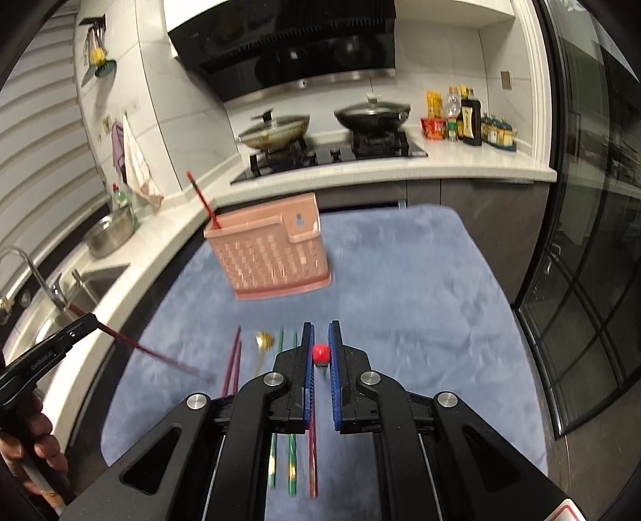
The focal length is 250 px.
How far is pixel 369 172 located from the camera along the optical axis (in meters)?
0.727

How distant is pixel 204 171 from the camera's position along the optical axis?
967 mm

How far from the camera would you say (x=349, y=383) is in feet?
0.258

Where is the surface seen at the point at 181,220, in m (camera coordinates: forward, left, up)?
(0.723, 0.470, 0.163)

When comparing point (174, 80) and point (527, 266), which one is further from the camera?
point (527, 266)

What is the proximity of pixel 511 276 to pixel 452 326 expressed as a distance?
36.56 inches

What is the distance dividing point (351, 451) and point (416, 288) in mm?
270

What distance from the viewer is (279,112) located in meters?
1.117

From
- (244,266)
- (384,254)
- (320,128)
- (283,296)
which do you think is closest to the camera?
(244,266)

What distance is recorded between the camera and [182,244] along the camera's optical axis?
657 mm

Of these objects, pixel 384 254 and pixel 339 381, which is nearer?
pixel 339 381

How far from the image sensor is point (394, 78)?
932 millimetres

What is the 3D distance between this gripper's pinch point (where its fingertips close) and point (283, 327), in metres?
0.270

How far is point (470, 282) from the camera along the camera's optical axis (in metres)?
0.372

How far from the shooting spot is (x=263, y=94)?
39.54 inches

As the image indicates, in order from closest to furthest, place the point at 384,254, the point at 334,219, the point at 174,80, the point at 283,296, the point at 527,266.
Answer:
the point at 283,296, the point at 384,254, the point at 334,219, the point at 174,80, the point at 527,266

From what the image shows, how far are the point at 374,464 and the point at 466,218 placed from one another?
0.846 m

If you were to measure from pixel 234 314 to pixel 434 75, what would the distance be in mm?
1374

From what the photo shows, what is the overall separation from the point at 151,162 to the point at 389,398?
1.083m

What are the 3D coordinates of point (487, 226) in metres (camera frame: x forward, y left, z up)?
(0.789, -0.631, 0.166)

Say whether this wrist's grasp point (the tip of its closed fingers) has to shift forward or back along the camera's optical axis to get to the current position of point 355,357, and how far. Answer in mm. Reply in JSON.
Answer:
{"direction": "back", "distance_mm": 36}

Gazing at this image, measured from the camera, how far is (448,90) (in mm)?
915

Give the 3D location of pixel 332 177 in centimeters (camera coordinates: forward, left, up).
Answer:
(75.1, -3.2, 29.2)

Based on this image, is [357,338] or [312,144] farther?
[312,144]

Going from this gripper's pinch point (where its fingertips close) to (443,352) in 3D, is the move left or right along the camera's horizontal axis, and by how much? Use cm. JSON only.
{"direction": "right", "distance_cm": 16.2}

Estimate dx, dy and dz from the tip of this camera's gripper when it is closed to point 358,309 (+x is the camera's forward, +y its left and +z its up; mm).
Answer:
(255, -55, -27)

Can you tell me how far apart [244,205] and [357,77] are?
0.827 meters
